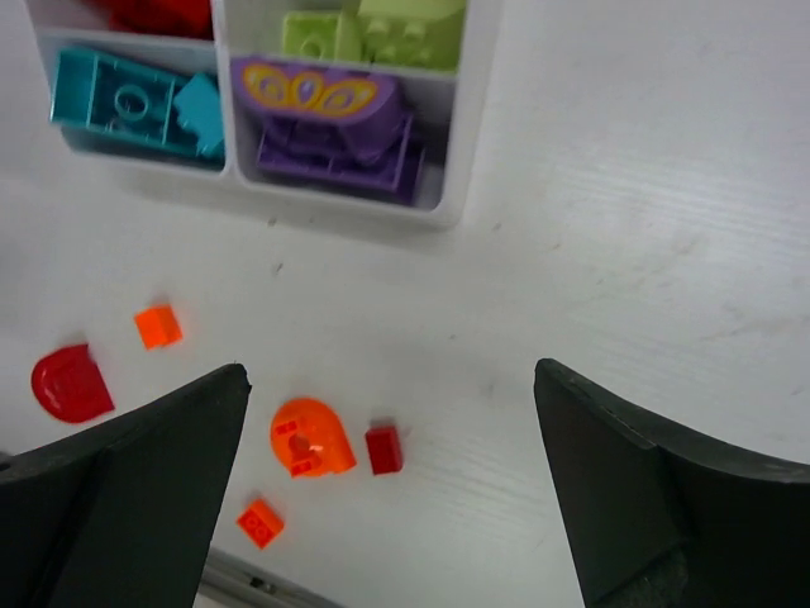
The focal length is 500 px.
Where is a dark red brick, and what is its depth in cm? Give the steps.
Position in the image: (384, 449)
Endpoints: (380, 427), (389, 473)
Size in the image = √((389 − 380)² + (473 − 427)²) = 47 px
Actual size ≈ 2.6 cm
Depth = focal length × actual size ÷ size in the image = 500 × 2.6 ÷ 47 = 27.7 cm
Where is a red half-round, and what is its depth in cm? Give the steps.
Position in the image: (70, 384)
Endpoints: (53, 352), (84, 420)
Size in the image = √((84 − 53)² + (420 − 352)²) = 75 px
Actual size ≈ 4.7 cm
Depth = focal length × actual size ÷ size in the image = 500 × 4.7 ÷ 75 = 31.3 cm
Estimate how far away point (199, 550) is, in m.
0.114
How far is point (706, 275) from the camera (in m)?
0.244
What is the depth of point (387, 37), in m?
0.214
